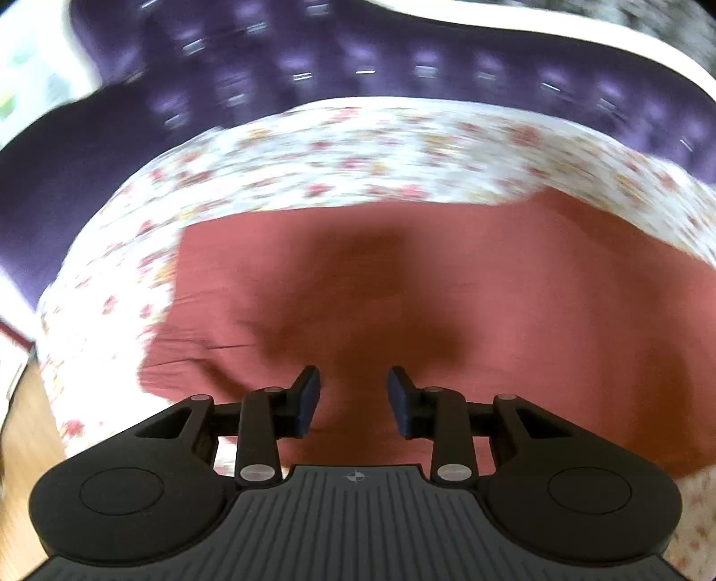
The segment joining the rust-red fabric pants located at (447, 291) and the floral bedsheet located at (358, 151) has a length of 8.6in.
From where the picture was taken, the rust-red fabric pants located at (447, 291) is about 8.1in away.
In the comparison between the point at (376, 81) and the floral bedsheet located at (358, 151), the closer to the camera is the floral bedsheet located at (358, 151).
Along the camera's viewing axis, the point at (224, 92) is 16.9in out.
